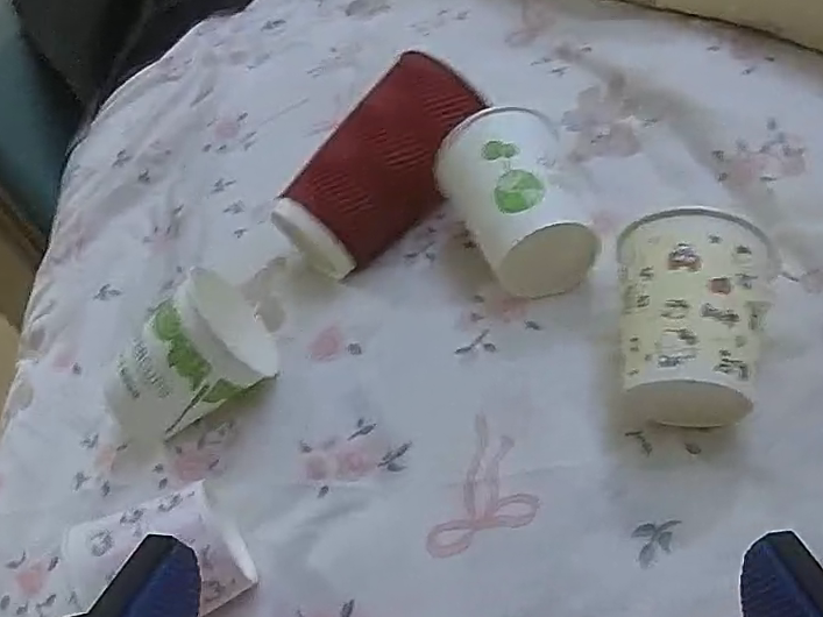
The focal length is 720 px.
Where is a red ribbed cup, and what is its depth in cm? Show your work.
Position in the image: (375, 169)
Opposite edges: (329, 232), (465, 79)
Apparent span = √((465 − 329)² + (232 − 79)²) = 205 px
Real span ≈ 11.8 cm
Depth = focal length × real span / apparent span = 720 × 11.8 / 205 = 41.4 cm
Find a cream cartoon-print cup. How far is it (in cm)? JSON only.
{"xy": [690, 314], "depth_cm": 26.0}
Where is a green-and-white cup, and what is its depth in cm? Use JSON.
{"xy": [189, 362], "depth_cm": 34.2}
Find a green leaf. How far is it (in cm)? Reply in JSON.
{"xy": [513, 204], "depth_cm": 33.3}
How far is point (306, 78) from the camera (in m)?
0.581
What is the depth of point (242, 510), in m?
0.339
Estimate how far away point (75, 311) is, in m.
0.474
